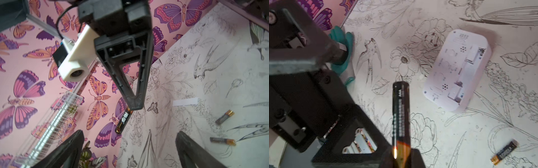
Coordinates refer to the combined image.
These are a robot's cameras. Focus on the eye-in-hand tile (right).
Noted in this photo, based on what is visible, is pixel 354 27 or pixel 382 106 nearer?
pixel 382 106

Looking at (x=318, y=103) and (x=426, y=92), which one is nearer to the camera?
(x=318, y=103)

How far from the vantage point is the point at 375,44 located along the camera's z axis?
49.5 cm

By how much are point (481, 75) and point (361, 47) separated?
14.26 inches

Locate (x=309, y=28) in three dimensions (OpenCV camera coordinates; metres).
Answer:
(-0.058, -0.032, 0.101)

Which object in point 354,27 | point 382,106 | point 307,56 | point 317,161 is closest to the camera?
point 307,56

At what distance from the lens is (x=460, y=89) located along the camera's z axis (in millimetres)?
291

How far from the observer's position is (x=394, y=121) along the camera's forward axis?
0.10m

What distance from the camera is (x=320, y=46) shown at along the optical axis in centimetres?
8.7

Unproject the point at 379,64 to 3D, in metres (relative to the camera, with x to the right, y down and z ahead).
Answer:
(-0.068, -0.051, 0.469)

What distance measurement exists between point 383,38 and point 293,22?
378 mm

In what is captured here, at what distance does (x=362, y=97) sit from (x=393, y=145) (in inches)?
15.77

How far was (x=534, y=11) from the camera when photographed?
292 millimetres

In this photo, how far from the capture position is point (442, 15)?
391 millimetres

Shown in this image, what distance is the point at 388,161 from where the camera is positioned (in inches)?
3.45

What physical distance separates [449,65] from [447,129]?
0.12m

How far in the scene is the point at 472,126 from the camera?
31.4cm
